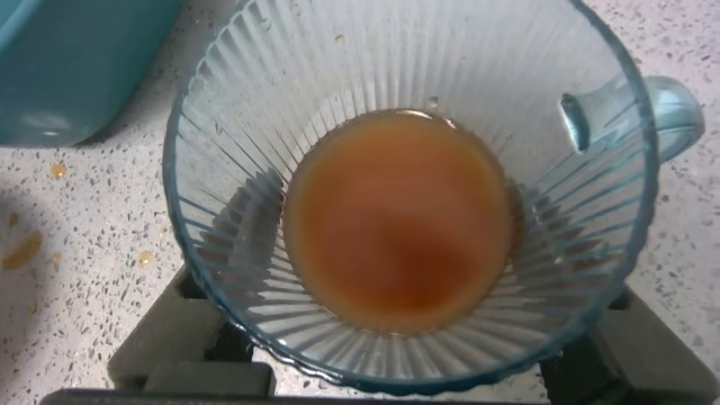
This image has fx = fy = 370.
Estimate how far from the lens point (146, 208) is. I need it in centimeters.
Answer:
About 19.1 cm.
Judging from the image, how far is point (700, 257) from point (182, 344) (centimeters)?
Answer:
About 19.1 cm.
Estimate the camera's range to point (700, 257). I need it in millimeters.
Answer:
About 148 mm.
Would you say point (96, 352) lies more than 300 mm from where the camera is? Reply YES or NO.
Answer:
NO.
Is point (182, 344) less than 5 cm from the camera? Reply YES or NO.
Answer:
NO.
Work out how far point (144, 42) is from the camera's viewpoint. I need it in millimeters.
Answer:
About 188 mm.
